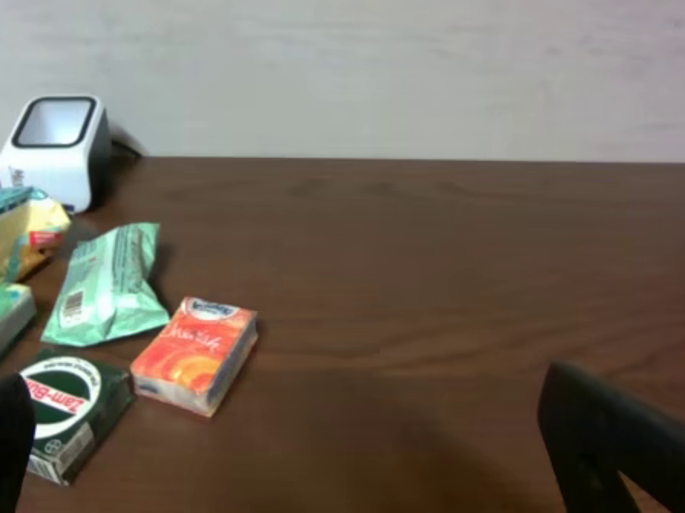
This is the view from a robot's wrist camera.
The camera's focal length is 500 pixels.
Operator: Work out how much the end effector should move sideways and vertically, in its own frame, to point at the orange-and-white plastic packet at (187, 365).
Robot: Left 5.2 cm / down 11.4 cm.
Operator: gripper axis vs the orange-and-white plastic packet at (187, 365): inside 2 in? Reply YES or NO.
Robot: NO.
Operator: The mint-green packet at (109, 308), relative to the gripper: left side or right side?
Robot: Left.
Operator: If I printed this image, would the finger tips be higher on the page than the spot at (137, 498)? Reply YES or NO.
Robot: YES.
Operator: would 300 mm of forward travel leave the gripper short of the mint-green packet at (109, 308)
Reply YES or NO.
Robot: NO.
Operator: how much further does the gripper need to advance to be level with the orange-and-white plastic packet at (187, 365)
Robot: 15.5 cm.
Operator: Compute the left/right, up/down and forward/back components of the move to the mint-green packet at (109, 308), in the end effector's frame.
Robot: Left 11.2 cm / down 10.9 cm / forward 20.5 cm.
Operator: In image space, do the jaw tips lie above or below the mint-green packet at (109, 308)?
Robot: Below.
